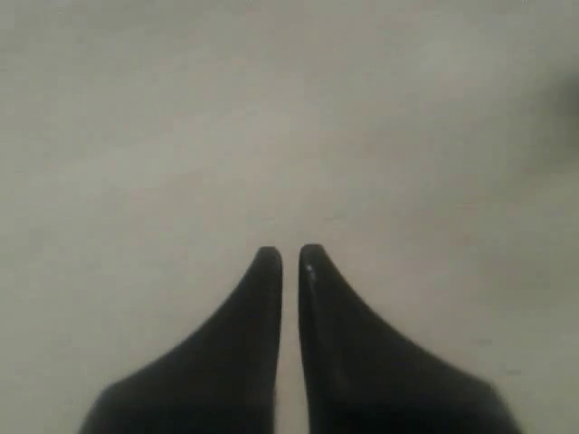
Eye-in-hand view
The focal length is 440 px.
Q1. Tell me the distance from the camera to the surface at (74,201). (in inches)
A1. about 9.7 inches

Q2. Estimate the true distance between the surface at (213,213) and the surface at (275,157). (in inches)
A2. about 1.8 inches

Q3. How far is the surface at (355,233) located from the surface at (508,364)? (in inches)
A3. about 4.0 inches

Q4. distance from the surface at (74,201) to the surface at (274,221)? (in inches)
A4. about 4.4 inches

